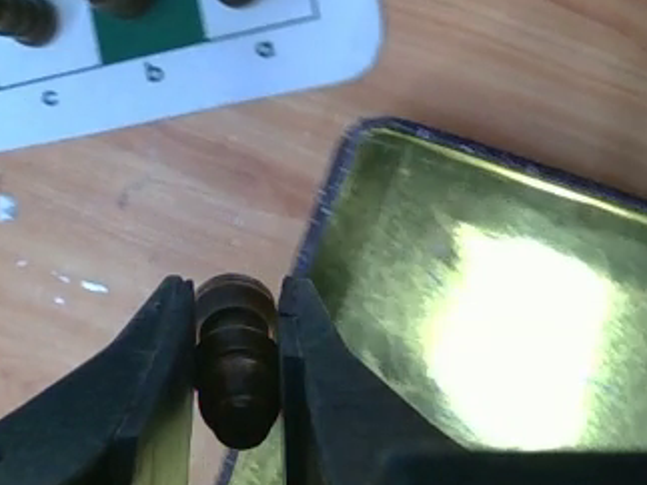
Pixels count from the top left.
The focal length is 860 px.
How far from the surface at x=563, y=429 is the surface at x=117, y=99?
18.2 centimetres

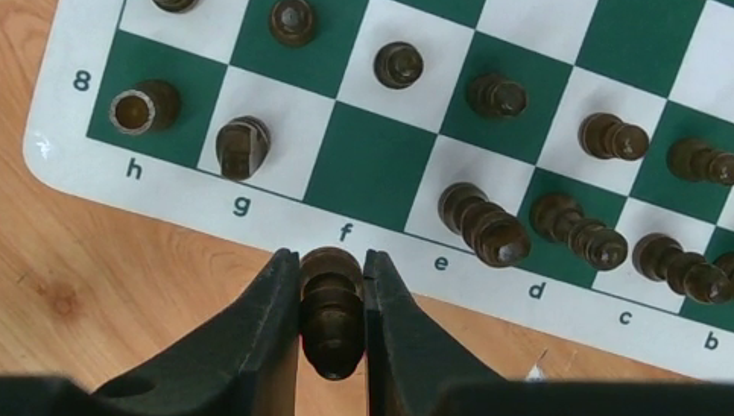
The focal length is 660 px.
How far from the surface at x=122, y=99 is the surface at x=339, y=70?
7.0 centimetres

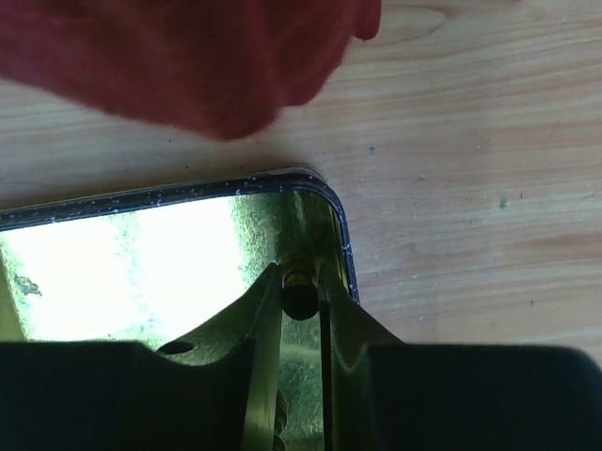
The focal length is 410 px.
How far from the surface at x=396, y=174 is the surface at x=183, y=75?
9.6 centimetres

